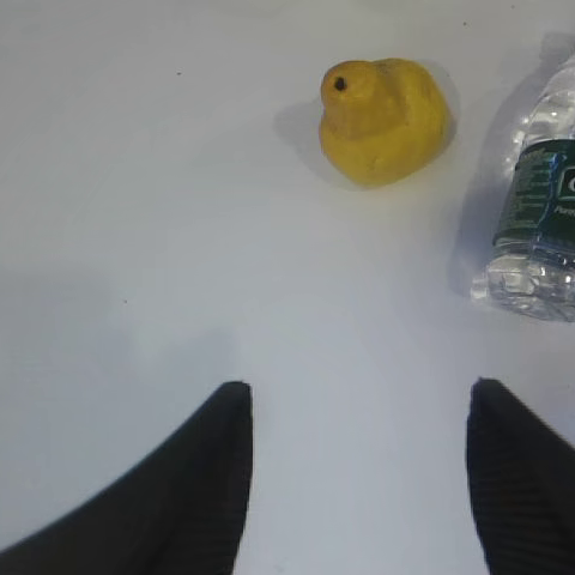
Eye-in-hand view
- In this photo, which way must the bottle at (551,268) travel vertically to reach the yellow pear: up or down?
= up
- Direction check: does moving the bottle to the yellow pear mean going left or right in the image?
= left
- Would moving the gripper ahead by 9.2 cm carry its fingertips past the bottle?
= nope
